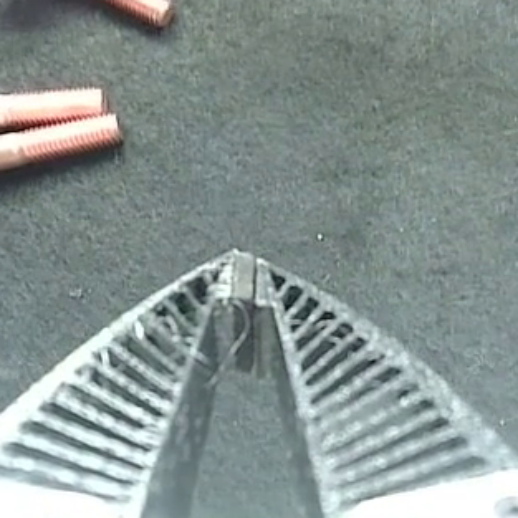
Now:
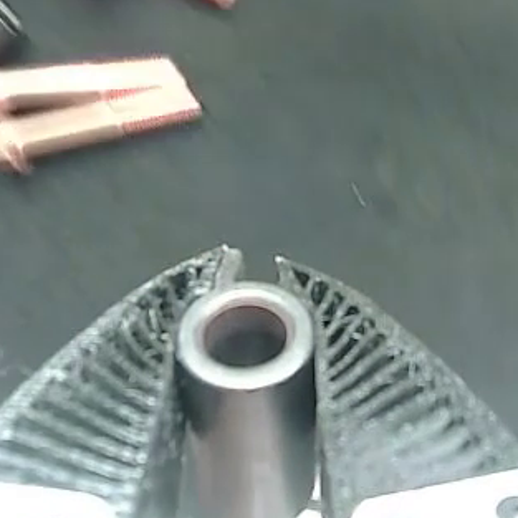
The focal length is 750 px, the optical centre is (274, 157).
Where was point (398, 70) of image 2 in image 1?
[361, 83]
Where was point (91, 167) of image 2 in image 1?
out of view
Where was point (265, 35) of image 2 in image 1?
[206, 54]
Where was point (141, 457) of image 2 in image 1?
on the gripper
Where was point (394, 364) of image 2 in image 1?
on the gripper
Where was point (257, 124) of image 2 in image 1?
[194, 152]
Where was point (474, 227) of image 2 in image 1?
[474, 265]
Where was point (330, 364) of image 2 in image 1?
on the gripper
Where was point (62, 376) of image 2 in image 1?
on the gripper
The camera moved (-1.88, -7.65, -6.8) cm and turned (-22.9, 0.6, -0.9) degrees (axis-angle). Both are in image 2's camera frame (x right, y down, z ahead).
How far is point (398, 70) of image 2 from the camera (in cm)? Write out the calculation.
Match in image 1: (361, 83)
Lens distortion: small
Without the rotation = (361, 83) rotated by (22.9, -0.6, 0.9) degrees = (368, -249)
Parallax in y = -249 − 70 = -319 px
Pixels from centre = -249 − 157 = -406 px
Depth = (focal length × move down − pixels from centre × move ahead) ÷ parallax = (750 × (-7.65) − (-406) × (-6.8)) ÷ (-319) = (-5737.5 − 2760.8) ÷ (-319) = -8498.3 ÷ (-319) = 26.6 cm
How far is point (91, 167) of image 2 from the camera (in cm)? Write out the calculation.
Match in image 1: out of view, so can't triangulate
Depth by eye ≈ 27.8 cm
